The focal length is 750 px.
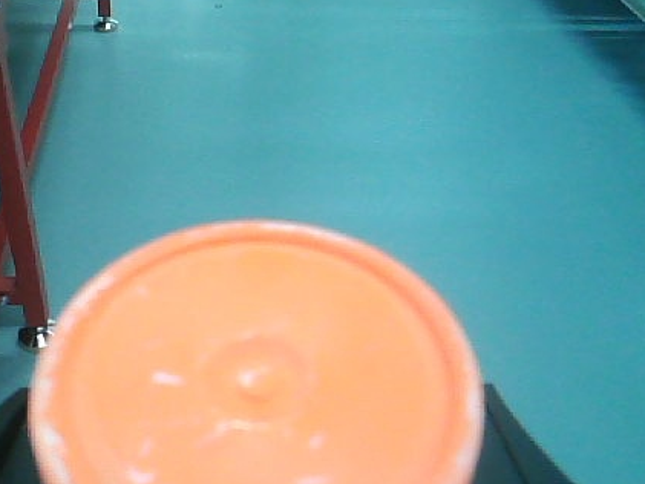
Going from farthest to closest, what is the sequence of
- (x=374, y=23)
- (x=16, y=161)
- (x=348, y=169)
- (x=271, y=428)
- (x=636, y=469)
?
(x=374, y=23) → (x=348, y=169) → (x=636, y=469) → (x=16, y=161) → (x=271, y=428)

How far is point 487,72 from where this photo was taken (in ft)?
7.93

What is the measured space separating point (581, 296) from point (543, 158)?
1.676 ft

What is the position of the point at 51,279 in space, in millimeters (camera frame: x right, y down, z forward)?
(-557, 78, 1522)

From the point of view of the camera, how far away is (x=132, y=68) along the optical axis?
2159 millimetres

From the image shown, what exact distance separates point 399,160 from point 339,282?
193.1 centimetres

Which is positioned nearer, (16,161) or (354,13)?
(16,161)

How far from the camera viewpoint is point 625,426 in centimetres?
149.3

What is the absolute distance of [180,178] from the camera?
1822mm

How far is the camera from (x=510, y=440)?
10.5 cm

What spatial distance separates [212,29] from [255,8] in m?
0.22

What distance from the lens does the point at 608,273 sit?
1805 millimetres

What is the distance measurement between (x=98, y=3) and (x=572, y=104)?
4.762 feet

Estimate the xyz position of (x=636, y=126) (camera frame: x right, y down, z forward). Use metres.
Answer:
(0.897, -0.335, 2.303)

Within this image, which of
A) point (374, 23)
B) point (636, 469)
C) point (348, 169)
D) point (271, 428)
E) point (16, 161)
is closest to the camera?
point (271, 428)

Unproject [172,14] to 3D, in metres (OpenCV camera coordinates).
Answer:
(-0.487, -0.742, 2.425)

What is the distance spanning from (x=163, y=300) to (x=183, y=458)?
0.071 feet

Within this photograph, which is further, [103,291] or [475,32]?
[475,32]

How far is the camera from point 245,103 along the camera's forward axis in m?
2.10

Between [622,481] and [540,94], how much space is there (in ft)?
4.25

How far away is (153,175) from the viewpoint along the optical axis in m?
1.81

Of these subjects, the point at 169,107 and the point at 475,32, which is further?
the point at 475,32

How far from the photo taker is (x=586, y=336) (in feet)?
5.41
